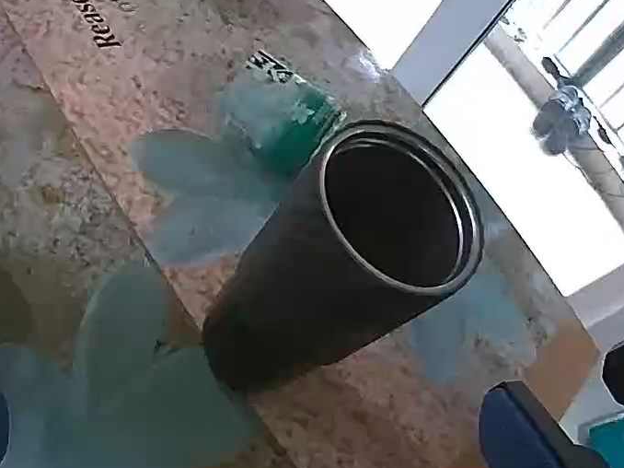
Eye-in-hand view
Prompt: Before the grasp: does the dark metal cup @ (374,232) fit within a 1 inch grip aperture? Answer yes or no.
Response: No.

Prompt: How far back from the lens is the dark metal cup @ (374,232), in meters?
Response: 0.263

